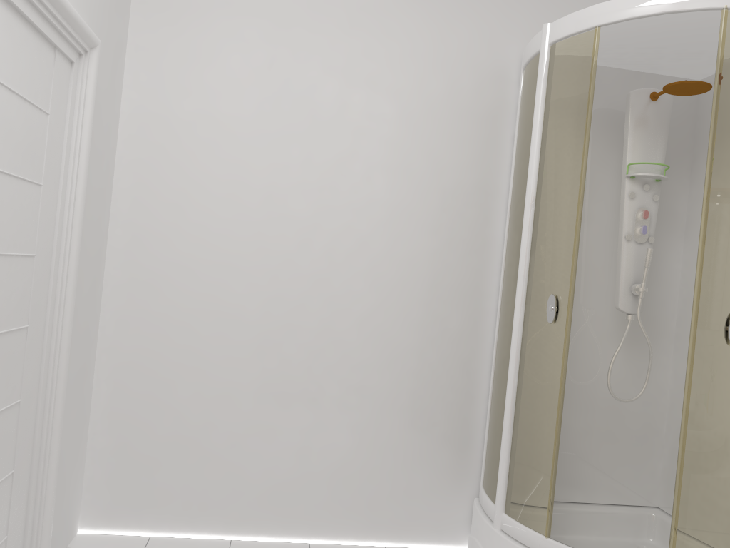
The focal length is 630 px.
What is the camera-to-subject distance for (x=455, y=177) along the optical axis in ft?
9.21

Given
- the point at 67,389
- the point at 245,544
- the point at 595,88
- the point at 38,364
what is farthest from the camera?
the point at 595,88

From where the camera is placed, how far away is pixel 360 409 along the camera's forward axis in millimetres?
2765

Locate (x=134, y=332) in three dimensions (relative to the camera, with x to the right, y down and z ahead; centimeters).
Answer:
(-96, 25, 264)

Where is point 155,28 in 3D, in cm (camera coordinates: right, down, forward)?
(-87, -102, 263)

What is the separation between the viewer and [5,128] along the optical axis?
1597 mm

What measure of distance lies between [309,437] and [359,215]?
0.99 metres

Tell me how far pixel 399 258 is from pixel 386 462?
0.90 meters

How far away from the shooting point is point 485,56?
282 cm

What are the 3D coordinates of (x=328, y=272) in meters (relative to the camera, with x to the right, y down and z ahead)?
(-0.16, 0.00, 2.74)

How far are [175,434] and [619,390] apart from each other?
6.50 ft

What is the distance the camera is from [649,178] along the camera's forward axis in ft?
8.77

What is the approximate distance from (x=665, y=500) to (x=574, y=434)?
1.67 feet

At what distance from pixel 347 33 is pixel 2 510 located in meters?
2.18

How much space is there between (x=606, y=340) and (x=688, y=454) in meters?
0.90

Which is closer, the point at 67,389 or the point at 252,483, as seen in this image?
the point at 67,389

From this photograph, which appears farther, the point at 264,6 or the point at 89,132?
the point at 264,6

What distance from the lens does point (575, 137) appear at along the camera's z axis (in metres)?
2.30

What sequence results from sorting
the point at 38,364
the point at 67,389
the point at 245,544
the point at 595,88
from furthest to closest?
the point at 595,88 → the point at 245,544 → the point at 67,389 → the point at 38,364

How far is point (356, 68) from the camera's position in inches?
108

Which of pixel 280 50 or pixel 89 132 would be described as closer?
pixel 89 132

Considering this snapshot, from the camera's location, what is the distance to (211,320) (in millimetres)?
2677

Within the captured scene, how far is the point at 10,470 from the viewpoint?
184 cm
